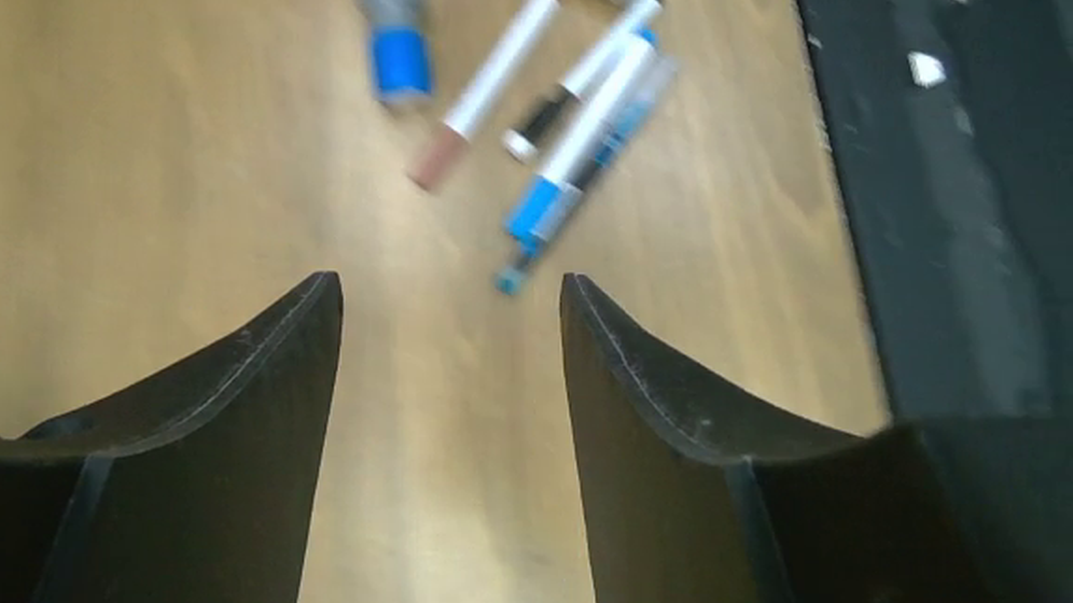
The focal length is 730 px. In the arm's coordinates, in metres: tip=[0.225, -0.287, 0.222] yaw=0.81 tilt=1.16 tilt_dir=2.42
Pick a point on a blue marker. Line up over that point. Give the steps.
Blue marker: pixel (536, 238)
Where the gripper would land: (507, 360)
Offset right in the image ≈ 0.015 m
Offset up in the image ≈ 0.055 m
Image right, in the arm's axes = (cos(yaw), sin(yaw)) = (cos(0.81), sin(0.81)) = (0.689, 0.724)
Image up, in the arm's axes = (-sin(yaw), cos(yaw)) = (-0.724, 0.689)
Move = offset right * image right + offset up * image up = 0.015 * (0.689, 0.724) + 0.055 * (-0.724, 0.689) = (-0.029, 0.049) m
New position = tip + move = (0.225, -0.287) + (-0.029, 0.049) = (0.196, -0.238) m
Distance to move = sqrt((-0.029)^2 + 0.049^2) = 0.057 m
Lined up already (within 0.02 m)? 0.057 >= 0.02, so no
